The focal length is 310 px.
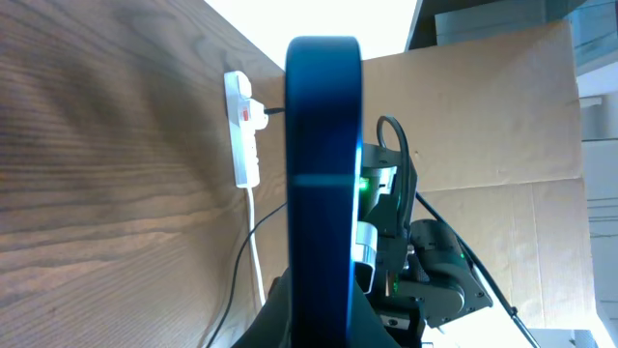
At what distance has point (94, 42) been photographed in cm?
29.2

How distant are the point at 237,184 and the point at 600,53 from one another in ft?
9.319

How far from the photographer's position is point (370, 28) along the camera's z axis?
761 millimetres

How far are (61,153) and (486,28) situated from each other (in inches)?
117.72

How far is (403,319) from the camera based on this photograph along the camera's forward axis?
23.3 centimetres

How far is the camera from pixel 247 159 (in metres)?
0.567

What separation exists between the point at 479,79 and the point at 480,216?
0.387 m

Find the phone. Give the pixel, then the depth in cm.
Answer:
(323, 174), 4.9 cm

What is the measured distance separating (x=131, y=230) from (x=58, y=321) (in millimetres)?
97

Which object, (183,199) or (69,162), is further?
(183,199)

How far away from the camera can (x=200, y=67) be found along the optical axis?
0.480 m

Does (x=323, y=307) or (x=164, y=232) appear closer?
(x=323, y=307)

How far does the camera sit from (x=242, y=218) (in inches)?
22.57

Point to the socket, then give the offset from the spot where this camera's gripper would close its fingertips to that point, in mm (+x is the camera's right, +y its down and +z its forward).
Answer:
(243, 130), offset (-119, -111, 463)

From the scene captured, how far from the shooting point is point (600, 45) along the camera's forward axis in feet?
7.148

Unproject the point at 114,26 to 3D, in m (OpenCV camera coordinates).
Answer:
(-0.202, -0.152, 0.319)

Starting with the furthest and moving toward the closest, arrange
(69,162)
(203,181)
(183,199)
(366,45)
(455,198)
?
(455,198), (366,45), (203,181), (183,199), (69,162)

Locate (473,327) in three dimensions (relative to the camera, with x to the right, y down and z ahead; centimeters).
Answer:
(13.8, 12.9, 26.3)

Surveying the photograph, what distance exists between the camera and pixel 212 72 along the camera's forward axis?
1.696 feet
